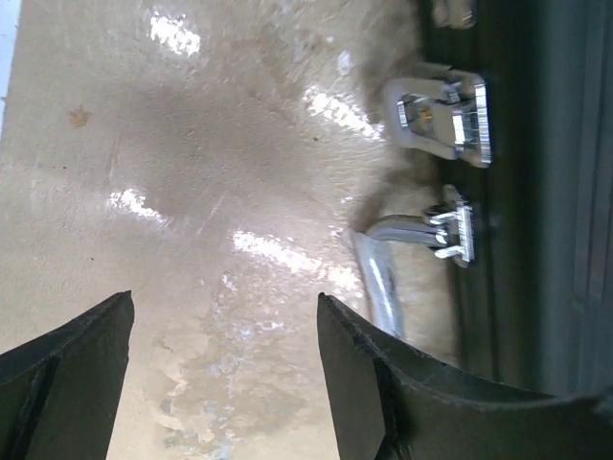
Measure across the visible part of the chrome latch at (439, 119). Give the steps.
Real span ≈ 2.7 cm
Edges: (431, 153), (452, 69)
Span in the image = √((452 − 431)² + (153 − 69)²) = 87 px
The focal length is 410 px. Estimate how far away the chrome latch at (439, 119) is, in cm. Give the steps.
Depth = focal length × real span / span in the image = 410 × 2.7 / 87 = 12.7 cm
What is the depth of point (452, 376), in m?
0.077
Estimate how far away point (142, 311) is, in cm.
20.7
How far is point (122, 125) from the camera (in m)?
0.164
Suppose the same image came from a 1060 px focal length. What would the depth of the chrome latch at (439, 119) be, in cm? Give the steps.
Depth = focal length × real span / span in the image = 1060 × 2.7 / 87 = 32.9 cm
